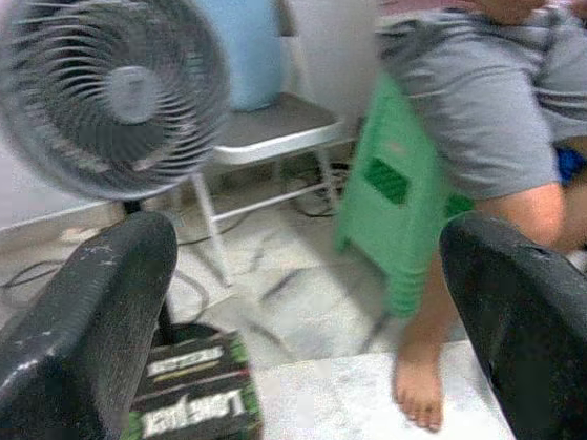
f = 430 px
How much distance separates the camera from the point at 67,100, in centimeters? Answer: About 45.9 centimeters from the camera.
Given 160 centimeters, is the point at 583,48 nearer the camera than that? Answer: yes
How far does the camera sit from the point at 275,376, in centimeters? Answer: It's 97.1 centimeters away.
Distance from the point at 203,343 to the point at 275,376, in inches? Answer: roughly 8.4 inches
